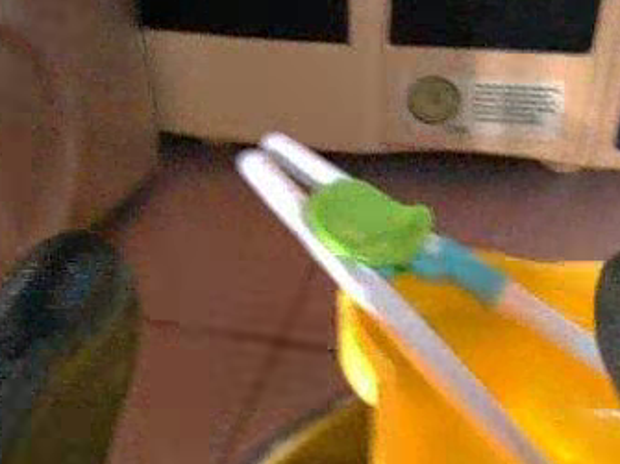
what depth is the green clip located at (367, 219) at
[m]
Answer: 0.162 m
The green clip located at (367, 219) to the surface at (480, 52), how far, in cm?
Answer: 12.9 cm
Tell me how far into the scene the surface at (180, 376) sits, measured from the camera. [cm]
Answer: 22.2 cm
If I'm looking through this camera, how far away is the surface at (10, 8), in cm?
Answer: 20.9 cm
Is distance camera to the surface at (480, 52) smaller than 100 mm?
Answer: no
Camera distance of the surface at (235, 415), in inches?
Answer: 8.2 in
